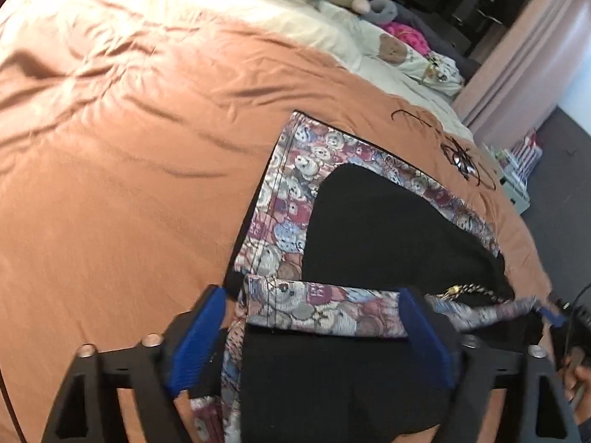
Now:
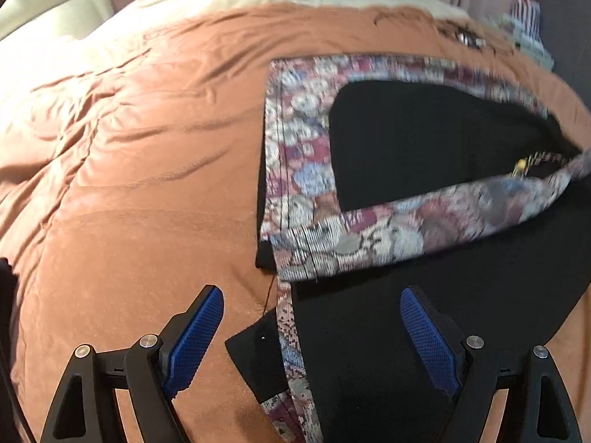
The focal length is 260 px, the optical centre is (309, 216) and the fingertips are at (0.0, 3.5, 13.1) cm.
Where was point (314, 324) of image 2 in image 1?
[257, 354]
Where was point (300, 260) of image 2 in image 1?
[266, 313]
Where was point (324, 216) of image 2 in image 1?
[289, 274]
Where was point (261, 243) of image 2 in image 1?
[232, 271]
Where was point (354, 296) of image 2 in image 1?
[293, 343]
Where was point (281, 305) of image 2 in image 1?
[234, 328]
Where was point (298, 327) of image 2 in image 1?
[243, 350]
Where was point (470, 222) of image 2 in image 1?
[396, 324]
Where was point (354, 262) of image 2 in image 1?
[302, 326]
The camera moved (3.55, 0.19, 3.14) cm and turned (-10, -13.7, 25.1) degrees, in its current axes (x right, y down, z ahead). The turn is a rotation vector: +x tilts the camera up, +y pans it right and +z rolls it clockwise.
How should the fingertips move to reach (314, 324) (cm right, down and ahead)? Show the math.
Match in image 1: (257, 354)
Lens distortion: large, but it mostly cancels out here
With the camera's turn undone = (257, 354) rotated by (10, 13.7, -25.1) degrees = (369, 297)
Shift in x = 369 - 314 = 55 px
Pixels from centre = 369 - 309 = 60 px
Depth = (focal length * move right - pixels from centre * move ahead) / shift = (260 * 3.55 - 60 * 3.14) / 55 = (923 - 188.4) / 55 = 734.6 / 55 = 13.4 cm
Right of the camera: about 0.3 cm
Down from the camera: about 5.9 cm
Offset = (right, down, depth) - fingertips = (0.3, 5.9, 13.4) - (0.0, 3.5, 13.1) = (0.3, 2.4, 0.3) cm
Between the fingers? no
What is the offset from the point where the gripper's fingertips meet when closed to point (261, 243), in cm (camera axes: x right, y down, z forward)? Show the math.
Match in image 1: (232, 271)
Lens distortion: small
With the camera's turn undone = (232, 271) rotated by (10, 13.7, -25.1) degrees = (315, 238)
Shift in x = 315 - 261 = 54 px
Pixels from centre = 315 - 309 = 6 px
Depth = (focal length * move right - pixels from centre * move ahead) / shift = (260 * 3.55 - 6 * 3.14) / 54 = (923 - 18.84) / 54 = 904.16 / 54 = 16.7 cm
Right of the camera = (x - centre x) * depth / focal length = (261 - 309) * 16.7 / 260 = -3.1 cm
Down from the camera = (y - centre y) * depth / focal length = (243 - 216) * 16.7 / 260 = 1.7 cm
Offset = (right, down, depth) - fingertips = (-3.1, 1.7, 16.7) - (0.0, 3.5, 13.1) = (-3.1, -1.8, 3.6) cm
Between the fingers? no
